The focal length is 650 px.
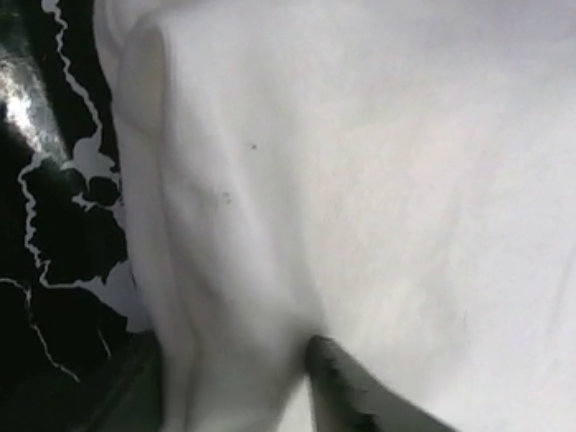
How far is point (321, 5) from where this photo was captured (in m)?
0.115

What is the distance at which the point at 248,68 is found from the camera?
10.7 centimetres

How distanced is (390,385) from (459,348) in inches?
0.91

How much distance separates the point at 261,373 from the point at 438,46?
0.073 meters

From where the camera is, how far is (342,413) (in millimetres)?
95

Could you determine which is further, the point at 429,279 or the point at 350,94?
the point at 429,279

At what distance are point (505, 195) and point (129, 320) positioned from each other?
91 mm

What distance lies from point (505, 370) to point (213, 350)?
96 millimetres

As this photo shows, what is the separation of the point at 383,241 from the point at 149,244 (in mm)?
48

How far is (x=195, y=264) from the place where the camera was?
0.373 ft

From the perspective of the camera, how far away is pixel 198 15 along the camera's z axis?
0.101 meters

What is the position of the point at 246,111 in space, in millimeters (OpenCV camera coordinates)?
(-7, -17, 108)

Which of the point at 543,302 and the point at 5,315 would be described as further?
the point at 543,302

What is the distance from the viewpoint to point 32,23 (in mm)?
114

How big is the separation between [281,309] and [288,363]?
1.4cm

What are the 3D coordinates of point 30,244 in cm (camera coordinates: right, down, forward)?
(-5.1, 0.6, 12.4)

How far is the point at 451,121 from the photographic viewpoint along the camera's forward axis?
13.5 centimetres

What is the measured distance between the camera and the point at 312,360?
128 mm

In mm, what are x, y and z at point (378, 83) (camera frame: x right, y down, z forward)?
(17, -24, 123)

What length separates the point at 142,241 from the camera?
0.391ft

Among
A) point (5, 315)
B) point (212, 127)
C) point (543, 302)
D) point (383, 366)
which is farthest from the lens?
point (543, 302)

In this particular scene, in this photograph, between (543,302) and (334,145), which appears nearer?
(334,145)

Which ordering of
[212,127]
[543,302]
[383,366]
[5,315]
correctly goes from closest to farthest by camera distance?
[212,127] < [5,315] < [383,366] < [543,302]
